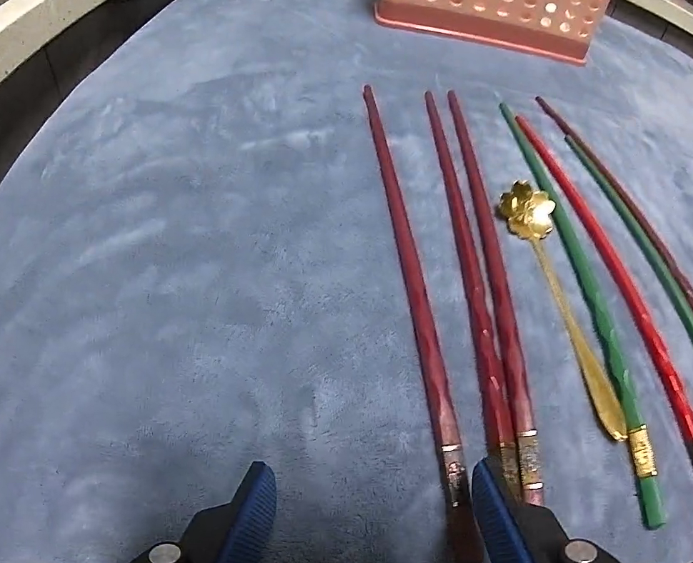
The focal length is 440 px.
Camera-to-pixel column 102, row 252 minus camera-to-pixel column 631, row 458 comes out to 4.1 centimeters.
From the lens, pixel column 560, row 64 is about 30.8 centimeters away.
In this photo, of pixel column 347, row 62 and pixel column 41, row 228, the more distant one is pixel column 347, row 62.
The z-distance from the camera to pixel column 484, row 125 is 23.4 centimeters.
